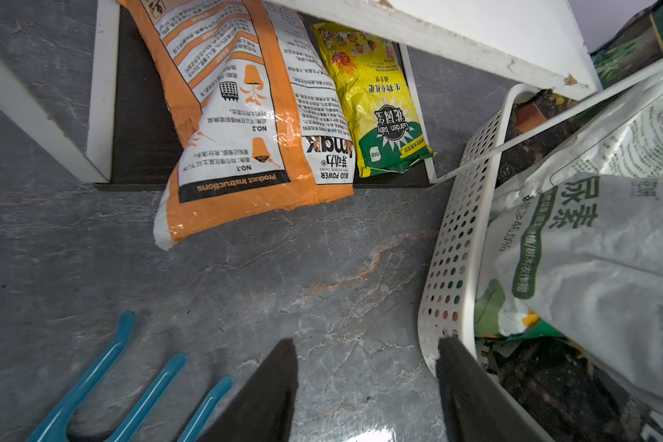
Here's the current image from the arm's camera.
Where does the orange-and-white bag at pixel x=245, y=122 sit relative to the end effector, in its frame, along all three axes?
(a) right 2.8 inches; up 2.2 inches; forward 4.0 inches (b) left 2.8 inches; down 2.2 inches; forward 4.0 inches (c) right 2.8 inches; down 2.2 inches; forward 4.0 inches (d) left 2.8 inches; up 2.2 inches; forward 4.0 inches
Answer: (d) left 2.8 inches; up 2.2 inches; forward 4.0 inches
Using the camera on my hand, how far up or down is the yellow bag at pixel x=377, y=101 from where I point?
(a) down 2.0 inches (b) up 2.0 inches
Answer: (b) up 2.0 inches
tool tip to the perforated basket at pixel x=455, y=254, distance please
(a) 1.8 inches (b) 6.5 inches (c) 3.4 inches
Answer: (b) 6.5 inches
how far ahead of the gripper tips is the rake tines at pixel x=155, y=390 along its axis
(a) 1.3 inches (b) 2.0 inches (c) 0.8 inches
Answer: (a) 1.3 inches
Report the horizontal and vertical correction that brings the gripper in line with the rake tines at pixel x=155, y=390.
(a) left 4.9 inches; down 3.1 inches (b) right 4.9 inches; up 3.1 inches (c) left 4.9 inches; up 3.1 inches (d) right 4.9 inches; down 3.1 inches
Answer: (a) left 4.9 inches; down 3.1 inches
